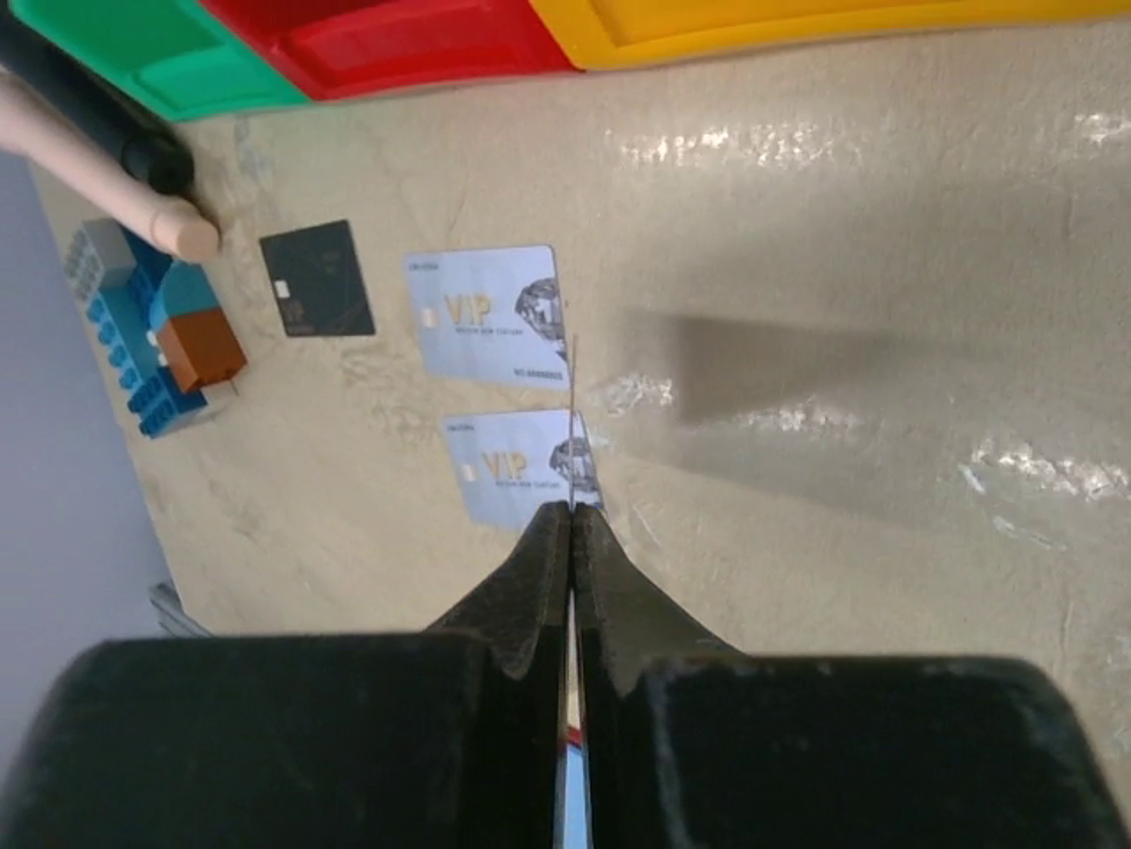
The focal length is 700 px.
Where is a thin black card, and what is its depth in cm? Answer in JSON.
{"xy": [320, 276], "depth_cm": 33.8}
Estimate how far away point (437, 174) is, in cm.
26.5
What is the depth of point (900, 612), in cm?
20.9
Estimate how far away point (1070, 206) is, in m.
0.150
